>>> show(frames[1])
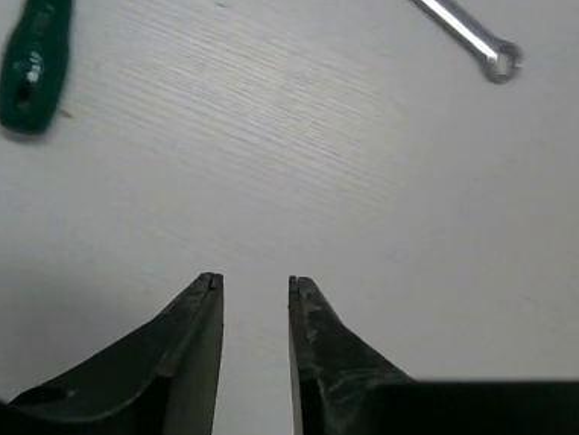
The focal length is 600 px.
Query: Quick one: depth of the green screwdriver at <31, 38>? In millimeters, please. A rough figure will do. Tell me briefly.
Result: Somewhere near 279 millimeters.
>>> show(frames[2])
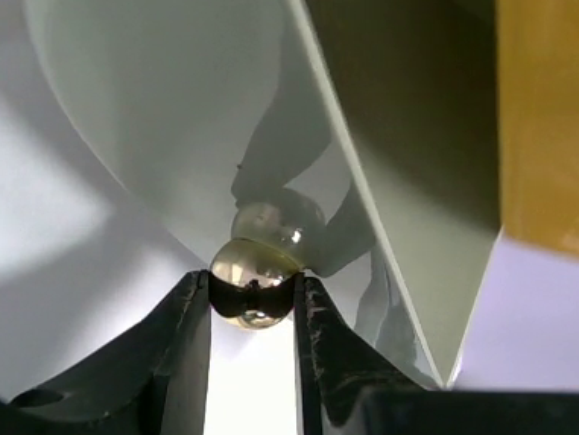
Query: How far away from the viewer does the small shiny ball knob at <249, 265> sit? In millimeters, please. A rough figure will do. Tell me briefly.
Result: Roughly 141 millimeters.
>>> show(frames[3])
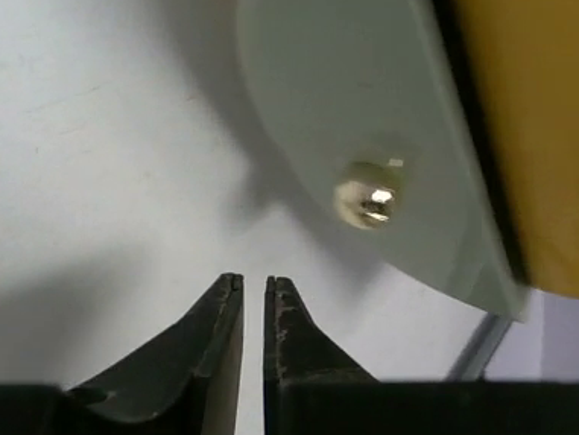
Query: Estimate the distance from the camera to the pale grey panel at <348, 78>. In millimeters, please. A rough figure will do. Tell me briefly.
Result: Close to 162 millimeters.
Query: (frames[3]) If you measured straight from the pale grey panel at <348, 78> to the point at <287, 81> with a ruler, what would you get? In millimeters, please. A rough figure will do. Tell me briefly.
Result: Approximately 19 millimeters.
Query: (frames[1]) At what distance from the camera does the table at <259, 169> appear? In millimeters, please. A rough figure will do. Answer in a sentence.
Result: The depth is 334 millimeters.
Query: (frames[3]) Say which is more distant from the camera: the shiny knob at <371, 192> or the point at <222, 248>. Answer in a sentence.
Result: The point at <222, 248> sits farther back.
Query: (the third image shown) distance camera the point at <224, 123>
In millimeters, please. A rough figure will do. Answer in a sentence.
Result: The depth is 220 millimeters.
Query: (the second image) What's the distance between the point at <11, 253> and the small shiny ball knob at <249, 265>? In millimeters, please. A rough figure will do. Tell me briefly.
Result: 63 millimeters
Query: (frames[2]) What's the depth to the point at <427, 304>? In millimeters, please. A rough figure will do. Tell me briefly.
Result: Somewhere near 220 millimeters.
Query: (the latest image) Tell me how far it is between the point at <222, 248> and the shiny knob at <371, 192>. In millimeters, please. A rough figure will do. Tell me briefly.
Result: Estimated: 71 millimeters.
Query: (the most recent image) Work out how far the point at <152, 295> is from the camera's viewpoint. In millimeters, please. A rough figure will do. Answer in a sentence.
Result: The point at <152, 295> sits about 204 millimeters away.
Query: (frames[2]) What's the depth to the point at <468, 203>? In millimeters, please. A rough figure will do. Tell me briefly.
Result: Close to 237 millimeters.
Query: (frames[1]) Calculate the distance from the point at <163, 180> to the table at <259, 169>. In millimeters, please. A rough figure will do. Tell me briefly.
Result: ~53 millimeters
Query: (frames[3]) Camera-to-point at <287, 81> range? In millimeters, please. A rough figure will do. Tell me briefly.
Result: Roughly 172 millimeters.
